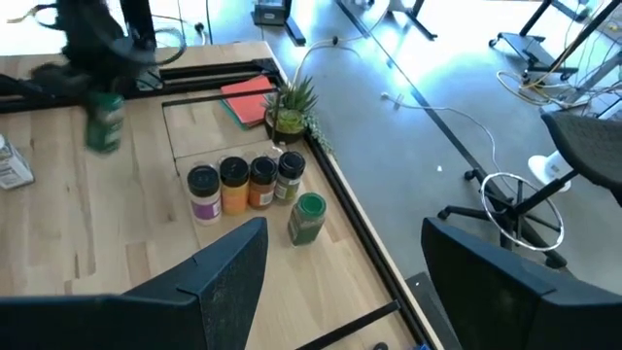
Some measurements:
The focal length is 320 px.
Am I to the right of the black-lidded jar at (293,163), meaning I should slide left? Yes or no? Yes
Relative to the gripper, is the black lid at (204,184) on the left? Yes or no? Yes
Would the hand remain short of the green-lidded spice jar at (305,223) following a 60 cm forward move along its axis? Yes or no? No
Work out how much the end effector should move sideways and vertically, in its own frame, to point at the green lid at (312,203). 1.9 cm left and 15.2 cm down
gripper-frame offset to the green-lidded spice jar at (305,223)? 2.9 cm left, 18.2 cm down and 33.2 cm forward
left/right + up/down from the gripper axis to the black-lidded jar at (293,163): 5.1 cm left and 10.7 cm down
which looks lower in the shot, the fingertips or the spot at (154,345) The spot at (154,345)
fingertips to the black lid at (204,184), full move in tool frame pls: 17.5 cm left, 11.6 cm down and 32.7 cm forward
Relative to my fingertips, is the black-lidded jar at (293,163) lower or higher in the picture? Higher
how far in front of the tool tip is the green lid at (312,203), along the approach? 33.9 cm
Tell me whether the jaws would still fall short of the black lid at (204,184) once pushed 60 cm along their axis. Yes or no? No
